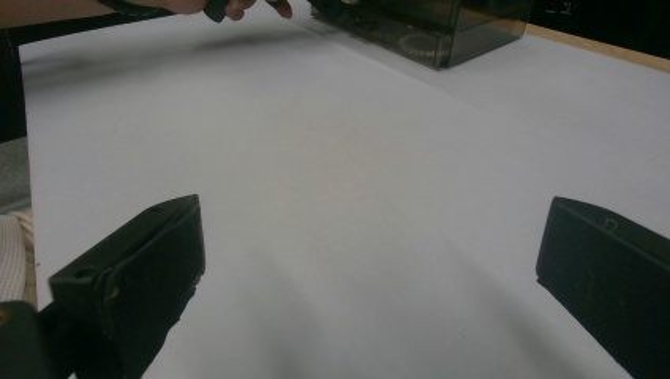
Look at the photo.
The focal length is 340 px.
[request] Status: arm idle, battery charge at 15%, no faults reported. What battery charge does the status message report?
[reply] 15%
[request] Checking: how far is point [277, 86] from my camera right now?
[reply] approx. 32.2 cm
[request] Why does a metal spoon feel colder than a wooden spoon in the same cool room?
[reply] Metal conducts heat away from the hand more quickly than wood does.
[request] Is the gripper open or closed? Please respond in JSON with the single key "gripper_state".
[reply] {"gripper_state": "open"}
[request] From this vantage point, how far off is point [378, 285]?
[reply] approx. 16.6 cm
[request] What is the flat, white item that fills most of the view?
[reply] A white work surface
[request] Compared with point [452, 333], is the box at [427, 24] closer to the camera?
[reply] no
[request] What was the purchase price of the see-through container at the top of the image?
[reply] Cannot be determined from the photo
